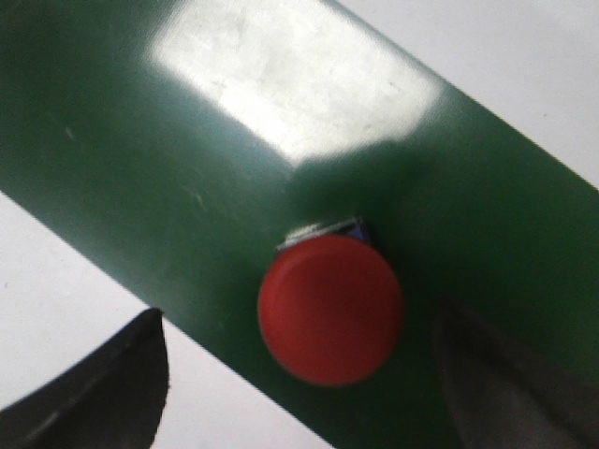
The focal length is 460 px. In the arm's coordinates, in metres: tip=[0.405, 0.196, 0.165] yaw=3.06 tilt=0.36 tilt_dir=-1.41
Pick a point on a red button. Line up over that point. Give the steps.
Red button: pixel (331, 304)
Where the gripper would land: (308, 325)
Error right in the picture ≈ 0.008 m
Error up in the picture ≈ 0.006 m
Picture right, in the arm's axes = (cos(yaw), sin(yaw)) = (cos(3.06), sin(3.06)) = (-0.997, 0.082)
Picture up, in the arm's axes = (-sin(yaw), cos(yaw)) = (-0.082, -0.997)
Move = error right · picture right + error up · picture up = 0.008 · (-0.997, 0.082) + 0.006 · (-0.082, -0.997) = (-0.008, -0.005) m
Target = tip + move = (0.405, 0.196) + (-0.008, -0.005) = (0.397, 0.191) m
Length of the move = √((-0.008)² + (-0.005)²) = 0.009 m
Lined up before the move (within 0.02 m)? 0.009 < 0.02, so yes
